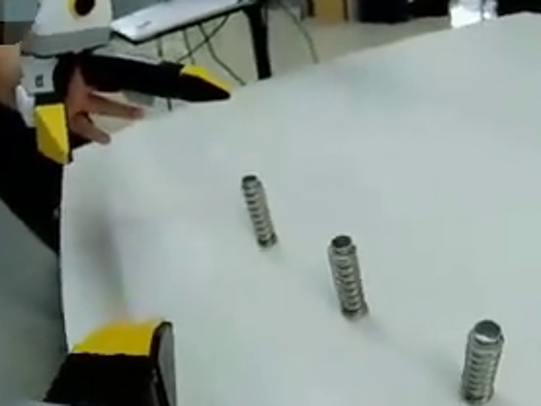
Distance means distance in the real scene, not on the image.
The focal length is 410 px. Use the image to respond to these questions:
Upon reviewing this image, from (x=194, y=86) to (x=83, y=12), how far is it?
11.8 centimetres

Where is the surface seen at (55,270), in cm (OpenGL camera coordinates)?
(-21.8, -7.1, -37.0)

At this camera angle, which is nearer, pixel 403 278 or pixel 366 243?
pixel 403 278

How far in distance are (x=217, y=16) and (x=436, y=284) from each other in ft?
1.923

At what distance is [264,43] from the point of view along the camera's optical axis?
3.074 ft

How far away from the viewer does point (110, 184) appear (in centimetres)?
49.2

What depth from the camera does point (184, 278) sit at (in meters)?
0.316

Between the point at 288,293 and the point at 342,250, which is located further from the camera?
the point at 288,293

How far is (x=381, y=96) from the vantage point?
548 mm

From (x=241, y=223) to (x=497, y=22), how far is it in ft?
3.052

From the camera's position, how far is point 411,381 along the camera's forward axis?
197mm

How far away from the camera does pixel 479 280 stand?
0.240 metres

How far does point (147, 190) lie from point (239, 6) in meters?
0.389

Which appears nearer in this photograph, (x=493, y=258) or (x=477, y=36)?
(x=493, y=258)

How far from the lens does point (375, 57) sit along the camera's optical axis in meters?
0.728

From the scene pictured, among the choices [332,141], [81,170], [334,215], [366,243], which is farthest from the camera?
[81,170]

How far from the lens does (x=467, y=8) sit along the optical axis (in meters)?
4.477

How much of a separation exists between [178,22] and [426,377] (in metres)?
0.625

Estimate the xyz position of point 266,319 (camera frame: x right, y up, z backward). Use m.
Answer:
(-0.005, -0.075, -0.263)

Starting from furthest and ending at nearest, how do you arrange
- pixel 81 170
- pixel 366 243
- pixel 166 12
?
pixel 166 12 → pixel 81 170 → pixel 366 243

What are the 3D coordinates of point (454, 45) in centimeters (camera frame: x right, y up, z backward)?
(36.0, 31.7, -72.8)

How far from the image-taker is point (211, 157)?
494mm

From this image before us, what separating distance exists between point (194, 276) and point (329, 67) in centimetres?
54.0
